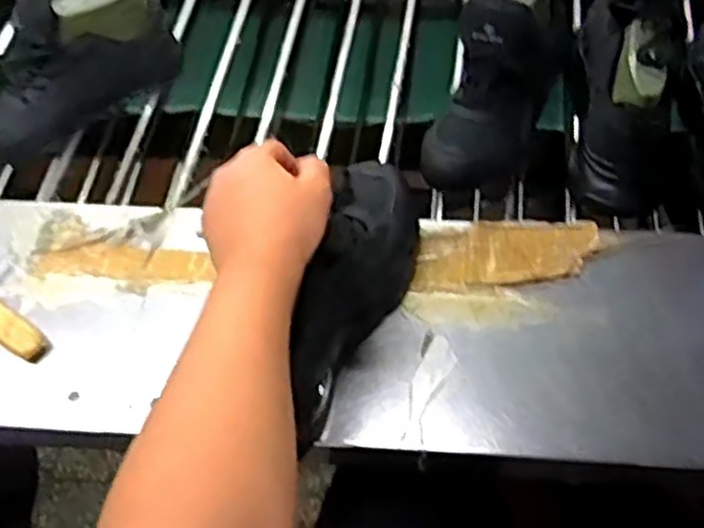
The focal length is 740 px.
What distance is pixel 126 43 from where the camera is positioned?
87.8cm

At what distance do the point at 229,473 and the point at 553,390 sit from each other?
1.152ft

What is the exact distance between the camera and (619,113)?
671mm

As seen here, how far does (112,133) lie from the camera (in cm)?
139.6

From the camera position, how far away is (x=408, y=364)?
64.5cm

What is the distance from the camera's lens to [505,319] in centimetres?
65.3

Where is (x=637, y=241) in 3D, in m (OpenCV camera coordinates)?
(0.276, -0.021, 0.686)

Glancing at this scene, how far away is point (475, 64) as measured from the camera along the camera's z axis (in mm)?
765

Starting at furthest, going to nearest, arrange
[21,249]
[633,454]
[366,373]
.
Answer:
1. [21,249]
2. [366,373]
3. [633,454]

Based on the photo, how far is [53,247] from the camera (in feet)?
2.501

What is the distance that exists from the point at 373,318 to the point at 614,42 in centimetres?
36.7

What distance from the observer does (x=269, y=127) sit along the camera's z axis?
4.395ft

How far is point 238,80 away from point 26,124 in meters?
0.524

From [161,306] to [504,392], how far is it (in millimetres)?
325

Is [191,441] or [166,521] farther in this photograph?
[191,441]

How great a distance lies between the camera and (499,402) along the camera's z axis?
2.009 ft

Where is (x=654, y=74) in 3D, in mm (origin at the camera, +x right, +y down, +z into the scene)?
(277, -171, 661)

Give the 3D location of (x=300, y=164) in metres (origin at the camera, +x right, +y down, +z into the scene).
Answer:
(-0.034, -0.069, 0.555)

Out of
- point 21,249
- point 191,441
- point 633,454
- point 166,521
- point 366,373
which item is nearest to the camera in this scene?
point 166,521

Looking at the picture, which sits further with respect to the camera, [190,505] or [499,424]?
[499,424]

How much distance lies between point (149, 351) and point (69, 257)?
138 mm

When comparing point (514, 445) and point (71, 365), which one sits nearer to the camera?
point (514, 445)

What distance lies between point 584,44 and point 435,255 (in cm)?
32.8
